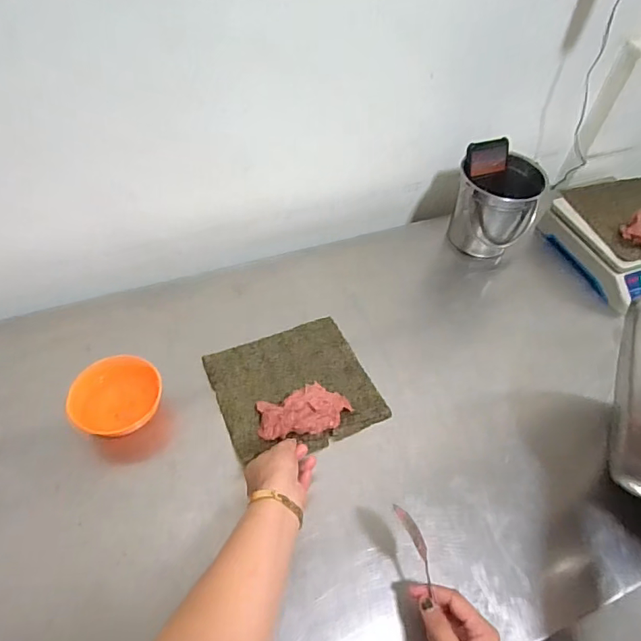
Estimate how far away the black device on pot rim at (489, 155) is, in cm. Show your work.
Opposite edges: (465, 158), (509, 150)
Real size: about 7.3 cm
Size in the image = sqrt((509 - 465)^2 + (158 - 150)^2) = 45 px
Focal length: about 480 px
Depth = focal length * real size / size in the image = 480 * 7.3 / 45 = 77.9 cm
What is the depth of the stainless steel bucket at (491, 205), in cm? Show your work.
Opposite edges: (509, 151), (508, 247)
Real size: about 16.4 cm
Size in the image = sqrt((509 - 508)^2 + (247 - 151)^2) = 96 px
Depth = focal length * real size / size in the image = 480 * 16.4 / 96 = 82.0 cm
